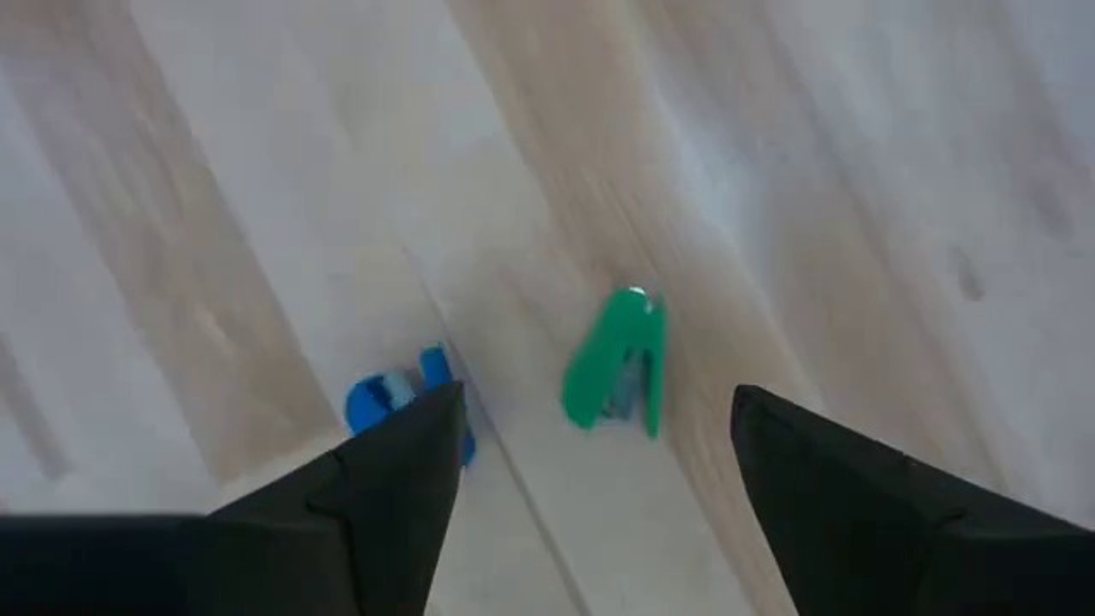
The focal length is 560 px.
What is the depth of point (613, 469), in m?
0.162
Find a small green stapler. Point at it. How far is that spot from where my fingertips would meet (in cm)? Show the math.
Where the fingertips would meet: pixel (606, 407), depth: about 10.9 cm
Small green stapler: pixel (615, 363), depth: about 14.5 cm
Ahead = object depth - fingertip depth = 14.5 - 10.9 = 3.6 cm
Right of the fingertips: about 0.6 cm
Down from the fingertips: about -0.5 cm
Total distance = sqrt(ahead^2 + right^2 + down^2) = sqrt(3.6^2 + 0.6^2 + (-0.5)^2) = 3.7 cm
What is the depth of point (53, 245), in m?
0.171
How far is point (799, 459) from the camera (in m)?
0.080
